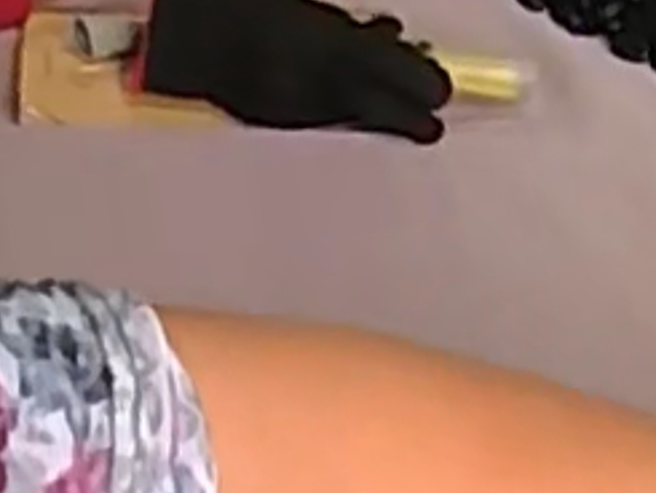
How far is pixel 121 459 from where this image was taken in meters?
0.26

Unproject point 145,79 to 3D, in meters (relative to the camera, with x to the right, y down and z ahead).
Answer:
(-0.095, -0.086, 0.801)

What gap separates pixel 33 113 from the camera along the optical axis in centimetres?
76.7

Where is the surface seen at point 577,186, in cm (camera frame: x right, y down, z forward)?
(12.7, -3.0, 77.8)

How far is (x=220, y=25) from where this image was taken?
0.79 m

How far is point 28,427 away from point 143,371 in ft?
0.09

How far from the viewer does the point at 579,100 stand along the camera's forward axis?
2.770ft

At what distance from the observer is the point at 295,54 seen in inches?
31.02

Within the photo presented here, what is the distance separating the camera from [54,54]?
851 millimetres

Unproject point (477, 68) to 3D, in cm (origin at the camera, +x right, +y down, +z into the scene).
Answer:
(8.0, -9.4, 81.8)

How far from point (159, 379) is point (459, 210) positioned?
0.50 meters

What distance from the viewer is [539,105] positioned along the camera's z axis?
0.82 metres

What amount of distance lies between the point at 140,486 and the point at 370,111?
1.711 feet

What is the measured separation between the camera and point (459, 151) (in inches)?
30.82

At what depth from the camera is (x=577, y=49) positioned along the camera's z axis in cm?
89.8
